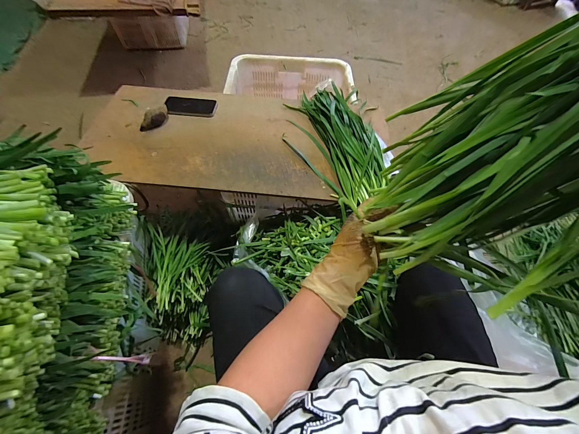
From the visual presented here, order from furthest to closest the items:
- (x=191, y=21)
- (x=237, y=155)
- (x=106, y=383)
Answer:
(x=191, y=21) → (x=237, y=155) → (x=106, y=383)

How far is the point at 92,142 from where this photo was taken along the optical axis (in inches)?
28.81

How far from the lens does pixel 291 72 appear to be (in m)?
1.085

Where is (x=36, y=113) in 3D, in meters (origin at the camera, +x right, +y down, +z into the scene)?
(-1.134, -0.463, 1.168)

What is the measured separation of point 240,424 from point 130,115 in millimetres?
865

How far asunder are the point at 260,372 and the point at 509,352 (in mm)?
626

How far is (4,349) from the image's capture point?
0.618 ft

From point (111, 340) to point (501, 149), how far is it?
1.892ft

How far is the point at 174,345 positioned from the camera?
2.540ft

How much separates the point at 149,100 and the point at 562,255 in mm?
1003

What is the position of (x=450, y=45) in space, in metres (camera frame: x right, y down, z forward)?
(1.145, -1.219, 1.856)

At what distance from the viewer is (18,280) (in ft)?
0.726

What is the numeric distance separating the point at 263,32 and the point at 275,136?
4.946ft

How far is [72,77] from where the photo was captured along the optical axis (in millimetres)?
1566

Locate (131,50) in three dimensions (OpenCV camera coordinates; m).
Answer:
(-0.979, -1.030, 1.616)

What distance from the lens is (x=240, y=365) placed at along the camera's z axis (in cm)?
26.6

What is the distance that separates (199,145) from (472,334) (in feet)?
2.446

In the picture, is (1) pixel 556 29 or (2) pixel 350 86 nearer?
(1) pixel 556 29

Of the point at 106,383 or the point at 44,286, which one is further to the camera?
the point at 106,383

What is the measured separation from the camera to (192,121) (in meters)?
0.791

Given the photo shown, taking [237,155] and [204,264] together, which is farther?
[204,264]

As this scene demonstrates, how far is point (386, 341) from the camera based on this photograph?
481 millimetres

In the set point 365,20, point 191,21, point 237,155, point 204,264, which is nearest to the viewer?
point 237,155
